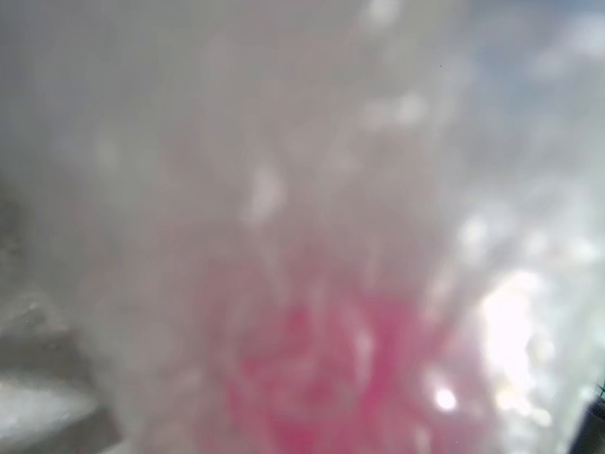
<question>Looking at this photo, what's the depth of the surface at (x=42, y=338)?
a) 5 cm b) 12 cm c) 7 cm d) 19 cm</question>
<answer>c</answer>
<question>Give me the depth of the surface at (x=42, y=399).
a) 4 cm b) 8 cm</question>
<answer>b</answer>
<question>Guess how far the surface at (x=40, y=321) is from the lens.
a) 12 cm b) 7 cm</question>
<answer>b</answer>
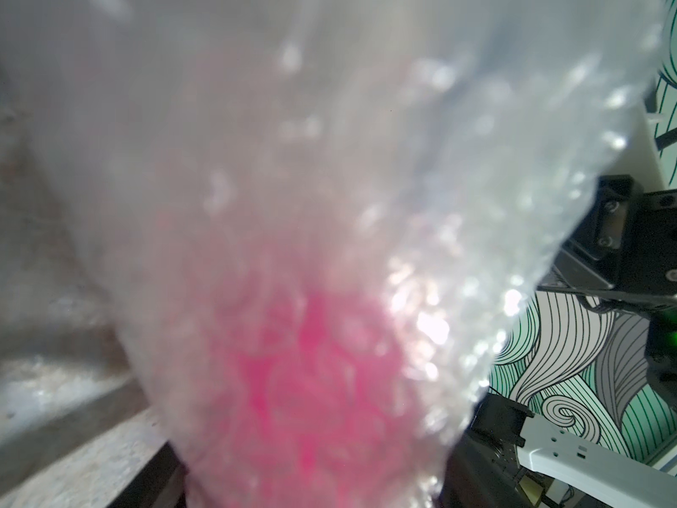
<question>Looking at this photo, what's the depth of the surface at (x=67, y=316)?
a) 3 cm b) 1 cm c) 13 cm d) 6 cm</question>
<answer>d</answer>
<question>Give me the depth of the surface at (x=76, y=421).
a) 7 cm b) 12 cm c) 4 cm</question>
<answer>a</answer>
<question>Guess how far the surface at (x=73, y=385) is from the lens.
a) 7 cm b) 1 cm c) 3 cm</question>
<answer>a</answer>
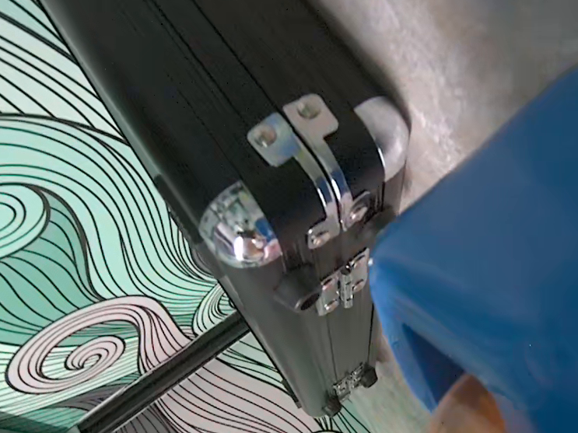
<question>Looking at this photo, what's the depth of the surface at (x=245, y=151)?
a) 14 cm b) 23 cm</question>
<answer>a</answer>
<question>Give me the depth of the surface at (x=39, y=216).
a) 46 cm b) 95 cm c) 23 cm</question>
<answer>a</answer>
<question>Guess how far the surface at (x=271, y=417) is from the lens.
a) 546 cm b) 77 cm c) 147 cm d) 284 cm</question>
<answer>b</answer>
